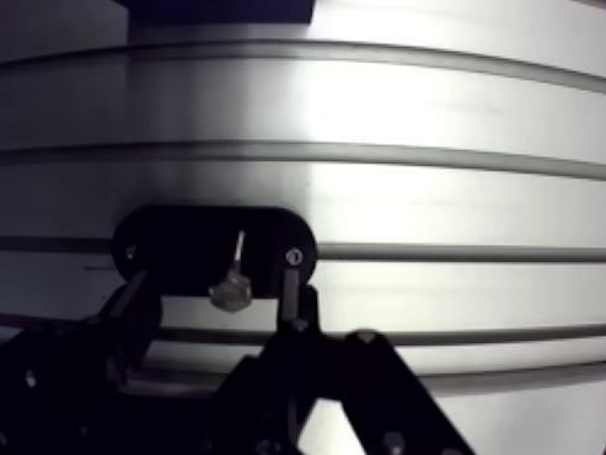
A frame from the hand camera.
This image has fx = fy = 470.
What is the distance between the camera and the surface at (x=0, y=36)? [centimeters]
Roughly 20.6 cm.
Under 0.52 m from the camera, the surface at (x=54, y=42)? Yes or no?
Yes.
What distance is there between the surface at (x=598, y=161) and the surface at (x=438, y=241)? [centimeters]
Roughly 10.7 cm.
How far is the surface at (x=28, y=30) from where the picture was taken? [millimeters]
Roughly 206 mm.
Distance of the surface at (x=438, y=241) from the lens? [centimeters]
Roughly 23.7 cm.
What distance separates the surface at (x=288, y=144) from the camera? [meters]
Roughly 0.230 m.
